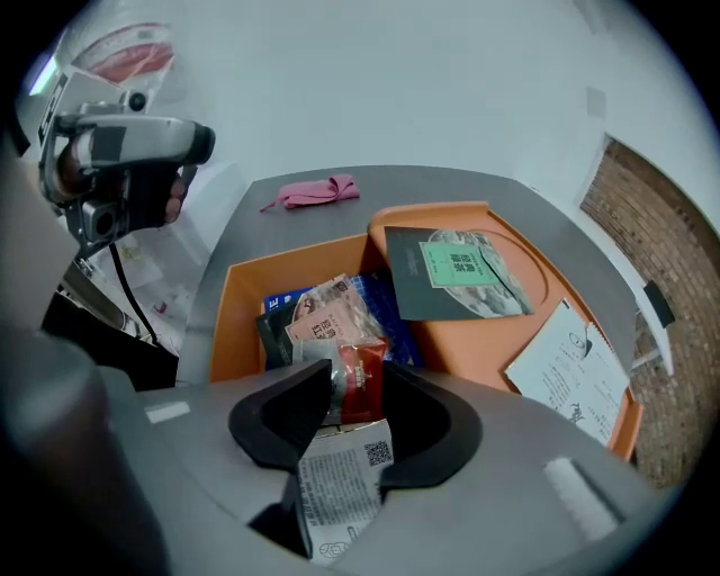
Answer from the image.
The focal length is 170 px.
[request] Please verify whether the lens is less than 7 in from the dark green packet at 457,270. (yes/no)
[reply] Yes.
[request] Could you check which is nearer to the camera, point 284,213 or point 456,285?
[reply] Point 456,285.
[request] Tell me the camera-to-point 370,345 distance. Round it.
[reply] ~5 in.
